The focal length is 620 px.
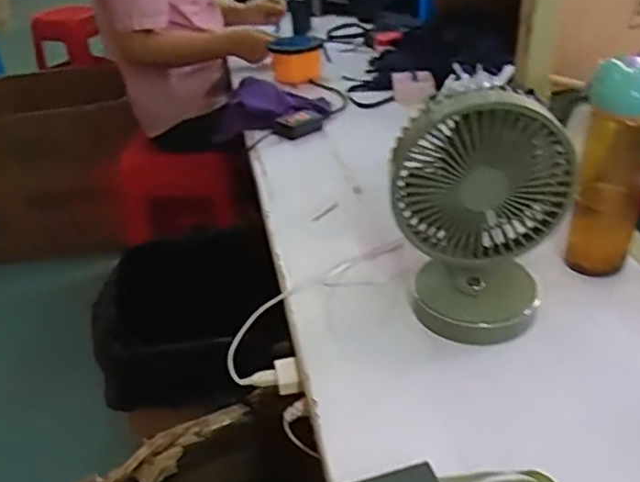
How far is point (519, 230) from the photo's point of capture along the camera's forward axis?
639 millimetres

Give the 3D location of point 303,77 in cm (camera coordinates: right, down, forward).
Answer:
(-3.5, -35.8, 135.3)

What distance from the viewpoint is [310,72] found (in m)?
1.34

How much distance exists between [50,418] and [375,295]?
5.087ft

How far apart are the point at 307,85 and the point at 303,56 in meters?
0.12

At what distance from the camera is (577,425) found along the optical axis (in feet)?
1.74

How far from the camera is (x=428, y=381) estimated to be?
57.2cm

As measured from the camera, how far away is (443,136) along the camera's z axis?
1.844ft

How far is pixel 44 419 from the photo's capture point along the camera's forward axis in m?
1.85

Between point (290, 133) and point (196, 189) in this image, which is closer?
point (290, 133)

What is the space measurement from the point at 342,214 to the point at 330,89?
0.49 meters

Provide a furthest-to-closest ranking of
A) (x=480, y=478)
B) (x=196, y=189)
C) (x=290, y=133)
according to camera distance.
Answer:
1. (x=196, y=189)
2. (x=290, y=133)
3. (x=480, y=478)

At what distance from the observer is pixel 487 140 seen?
1.805 ft

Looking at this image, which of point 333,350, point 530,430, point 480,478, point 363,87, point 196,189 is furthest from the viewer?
point 196,189

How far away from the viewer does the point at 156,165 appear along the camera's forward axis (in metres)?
1.60

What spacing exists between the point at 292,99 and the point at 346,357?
2.205 feet

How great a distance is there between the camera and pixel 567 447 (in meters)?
0.53

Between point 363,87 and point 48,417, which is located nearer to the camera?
point 363,87

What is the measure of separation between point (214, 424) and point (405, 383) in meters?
0.46

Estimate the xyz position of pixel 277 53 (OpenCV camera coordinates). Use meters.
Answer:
(-0.091, -0.402, 1.326)

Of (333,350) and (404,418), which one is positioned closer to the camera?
(404,418)

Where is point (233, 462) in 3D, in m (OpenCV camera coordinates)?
(-0.145, 0.371, 1.035)

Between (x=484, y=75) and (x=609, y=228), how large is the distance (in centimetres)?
55.6
